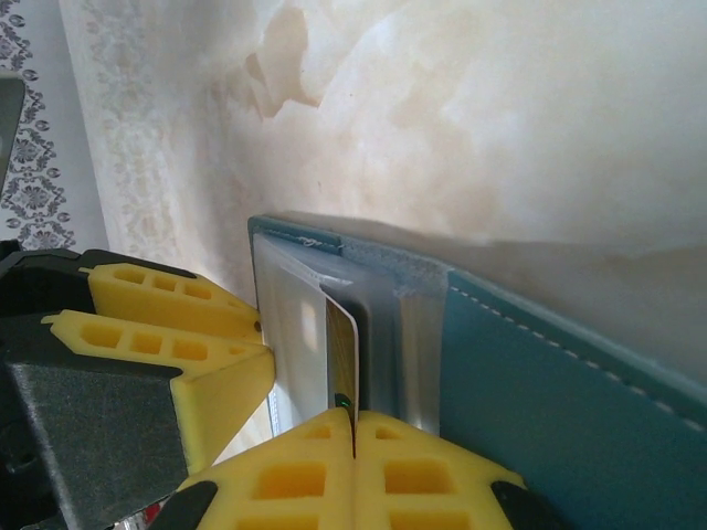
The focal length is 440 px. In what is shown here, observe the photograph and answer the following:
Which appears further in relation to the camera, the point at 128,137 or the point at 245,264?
the point at 128,137

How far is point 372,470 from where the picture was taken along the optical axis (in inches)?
2.61

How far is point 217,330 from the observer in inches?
6.22

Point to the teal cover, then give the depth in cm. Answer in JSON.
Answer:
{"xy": [552, 375], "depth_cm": 6.1}

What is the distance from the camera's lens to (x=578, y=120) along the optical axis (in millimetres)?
62

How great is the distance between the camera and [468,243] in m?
0.082

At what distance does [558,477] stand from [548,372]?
0.016 m

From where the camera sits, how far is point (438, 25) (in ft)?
0.255

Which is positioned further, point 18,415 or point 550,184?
point 18,415

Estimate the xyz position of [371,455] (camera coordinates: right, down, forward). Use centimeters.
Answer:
(0.3, 3.0, 7.1)

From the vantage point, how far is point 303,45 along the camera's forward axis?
0.113 m

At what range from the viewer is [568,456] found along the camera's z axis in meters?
0.061

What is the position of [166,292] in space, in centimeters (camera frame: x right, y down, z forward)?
(-6.5, 0.8, 15.1)

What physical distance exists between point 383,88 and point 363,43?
0.038ft

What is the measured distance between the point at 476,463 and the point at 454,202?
0.046 m

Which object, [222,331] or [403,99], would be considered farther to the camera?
[222,331]

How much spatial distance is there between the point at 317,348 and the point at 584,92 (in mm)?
77

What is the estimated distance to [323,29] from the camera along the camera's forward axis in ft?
0.345
